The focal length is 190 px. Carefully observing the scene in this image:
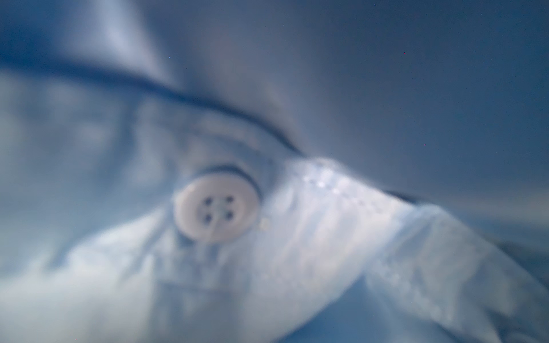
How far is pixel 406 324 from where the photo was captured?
0.199 ft

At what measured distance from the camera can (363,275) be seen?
9.1 cm

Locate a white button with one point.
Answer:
(215, 208)

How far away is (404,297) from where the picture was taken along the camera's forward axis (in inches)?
3.77

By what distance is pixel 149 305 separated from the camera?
0.240ft

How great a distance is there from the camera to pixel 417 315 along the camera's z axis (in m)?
0.094

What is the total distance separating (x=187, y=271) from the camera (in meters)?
0.076

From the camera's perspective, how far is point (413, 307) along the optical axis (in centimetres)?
9.5
